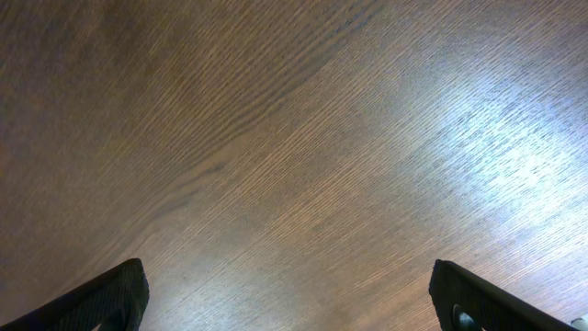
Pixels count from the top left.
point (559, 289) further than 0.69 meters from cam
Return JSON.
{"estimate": false}
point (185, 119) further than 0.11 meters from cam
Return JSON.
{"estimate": true}
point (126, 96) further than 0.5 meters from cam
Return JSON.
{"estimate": false}
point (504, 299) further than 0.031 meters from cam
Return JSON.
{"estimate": true}
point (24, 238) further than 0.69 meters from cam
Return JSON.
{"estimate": false}
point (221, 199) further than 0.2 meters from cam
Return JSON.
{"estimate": true}
